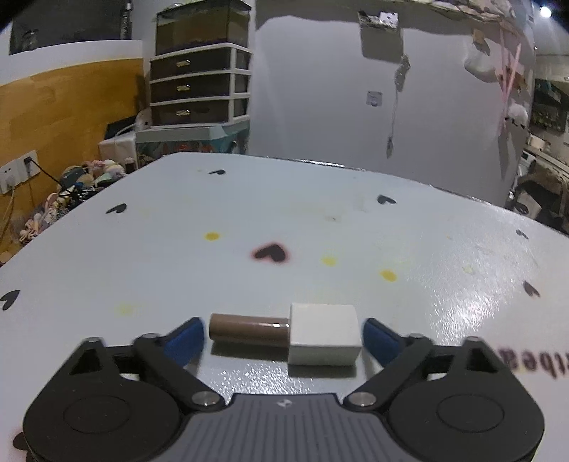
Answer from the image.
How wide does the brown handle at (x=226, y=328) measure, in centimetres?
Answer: 1.5 centimetres
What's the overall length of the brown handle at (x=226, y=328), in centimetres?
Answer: 4.4 centimetres
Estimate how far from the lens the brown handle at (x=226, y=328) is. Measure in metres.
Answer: 0.141 metres
